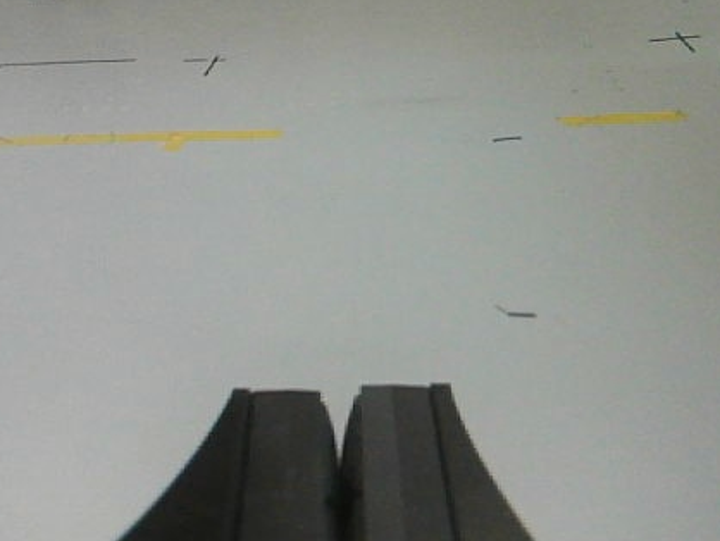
What distance is there between point [545, 223] and point [643, 350]? A string stretched from point [545, 223] to point [643, 350] would measure 0.38 m.
At what distance from the camera does point [395, 80] appear? The estimated depth of point [395, 80] from the camera is 2.24 m.
Which has the larger distance to the camera, point [519, 503] or point [300, 295]? Of point [519, 503] and point [300, 295], the one sitting further away is point [300, 295].
